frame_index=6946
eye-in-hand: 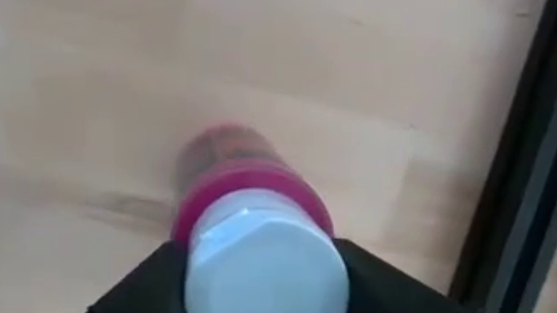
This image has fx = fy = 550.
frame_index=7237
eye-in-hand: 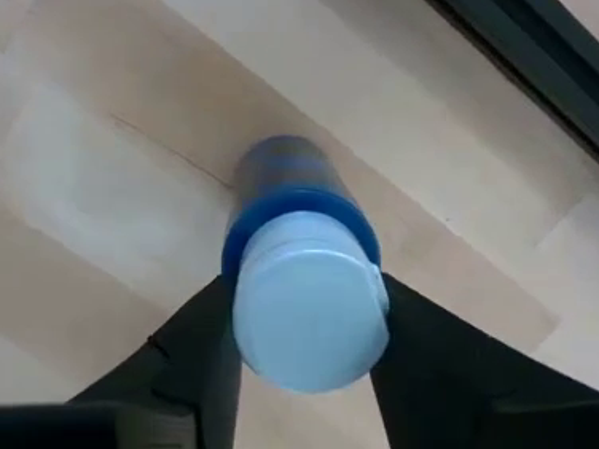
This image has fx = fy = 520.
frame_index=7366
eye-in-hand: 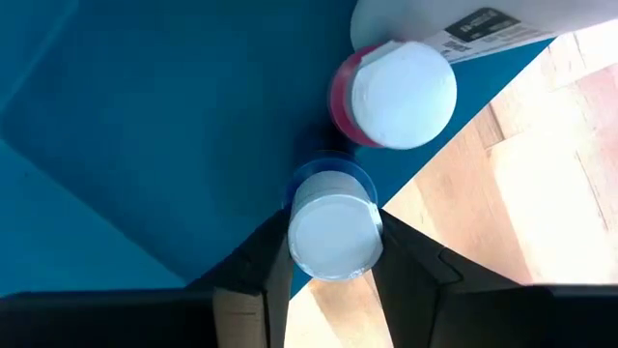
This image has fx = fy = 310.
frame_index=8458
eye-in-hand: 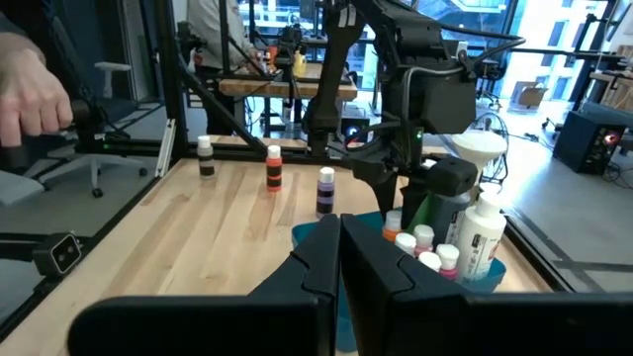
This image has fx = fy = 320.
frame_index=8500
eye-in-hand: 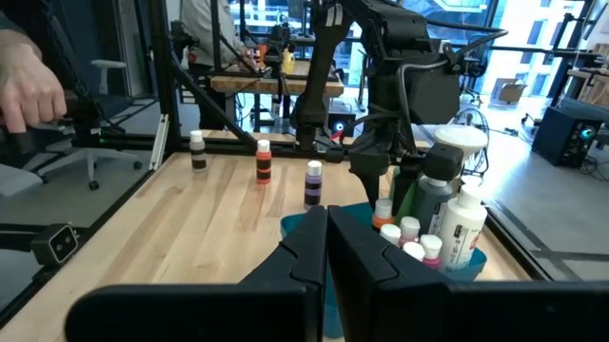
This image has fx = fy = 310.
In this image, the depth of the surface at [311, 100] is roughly 75.5 cm.
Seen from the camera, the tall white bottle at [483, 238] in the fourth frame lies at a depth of 39.3 cm.
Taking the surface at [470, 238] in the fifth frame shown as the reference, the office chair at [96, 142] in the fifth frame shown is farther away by 44.9 cm.
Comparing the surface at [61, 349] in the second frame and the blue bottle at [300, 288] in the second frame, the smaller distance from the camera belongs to the blue bottle at [300, 288] in the second frame.
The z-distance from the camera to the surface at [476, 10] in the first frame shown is 19.3 cm.
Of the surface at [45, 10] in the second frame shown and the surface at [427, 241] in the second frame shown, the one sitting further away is the surface at [427, 241] in the second frame shown.
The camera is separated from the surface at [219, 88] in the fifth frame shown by 174.3 cm.
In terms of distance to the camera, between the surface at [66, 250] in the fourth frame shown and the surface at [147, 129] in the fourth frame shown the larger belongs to the surface at [147, 129] in the fourth frame shown.
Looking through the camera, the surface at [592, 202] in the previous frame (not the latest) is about 232.0 cm away.
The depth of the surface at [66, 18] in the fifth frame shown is 255.8 cm.
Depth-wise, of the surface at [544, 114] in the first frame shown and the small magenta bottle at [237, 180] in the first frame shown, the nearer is the small magenta bottle at [237, 180] in the first frame shown.
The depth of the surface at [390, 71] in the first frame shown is 19.0 cm.
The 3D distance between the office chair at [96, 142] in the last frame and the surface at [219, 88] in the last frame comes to 98.1 cm.
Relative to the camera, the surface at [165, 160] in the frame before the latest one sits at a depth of 76.4 cm.
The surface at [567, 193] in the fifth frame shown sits 233.4 cm from the camera.
